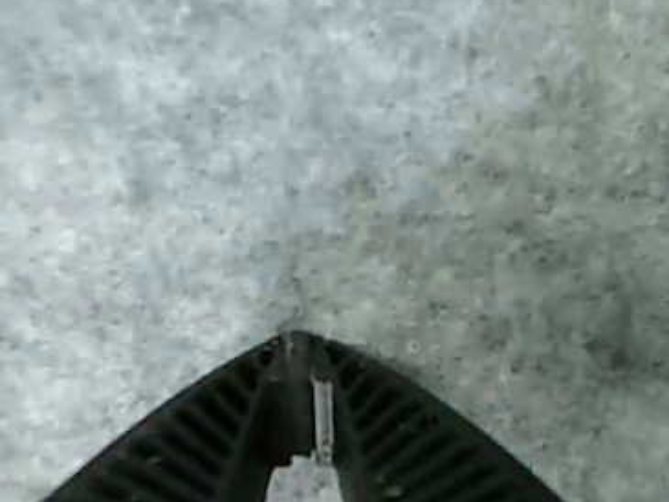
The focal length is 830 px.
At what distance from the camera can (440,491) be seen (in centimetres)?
9.5

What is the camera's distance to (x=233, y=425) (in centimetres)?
11.1

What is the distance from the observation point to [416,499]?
0.094 meters

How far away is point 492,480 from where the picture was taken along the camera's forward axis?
0.317 ft

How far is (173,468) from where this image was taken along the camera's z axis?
0.100m

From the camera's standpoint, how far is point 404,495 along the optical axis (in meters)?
0.095

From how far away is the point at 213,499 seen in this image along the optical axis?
0.314ft

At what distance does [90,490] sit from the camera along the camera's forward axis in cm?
9.6
